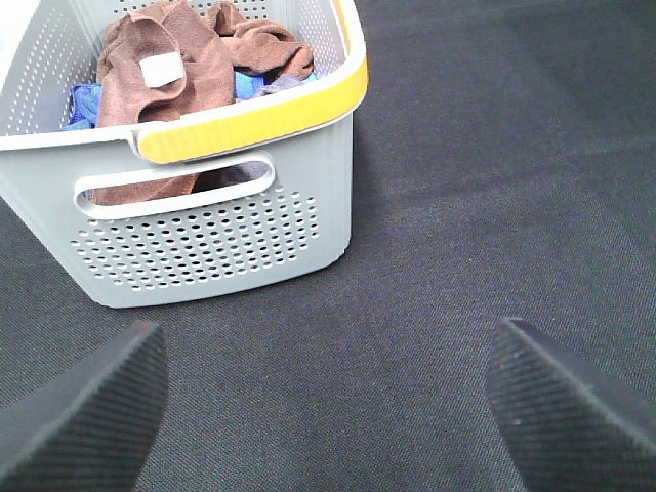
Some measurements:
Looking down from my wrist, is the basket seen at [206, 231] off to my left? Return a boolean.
true
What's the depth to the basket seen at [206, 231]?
35.6cm
